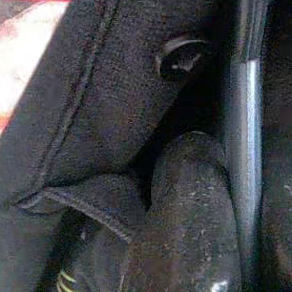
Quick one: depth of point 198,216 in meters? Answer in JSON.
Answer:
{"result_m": 0.060}
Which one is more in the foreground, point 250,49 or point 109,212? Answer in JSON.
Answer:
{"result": "point 250,49"}
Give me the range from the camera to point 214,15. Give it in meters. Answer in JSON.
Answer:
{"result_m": 0.075}
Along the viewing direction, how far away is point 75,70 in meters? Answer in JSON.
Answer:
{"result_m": 0.082}
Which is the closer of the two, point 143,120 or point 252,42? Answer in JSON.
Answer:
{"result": "point 252,42"}
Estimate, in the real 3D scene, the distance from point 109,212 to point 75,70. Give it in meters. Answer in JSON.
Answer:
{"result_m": 0.033}
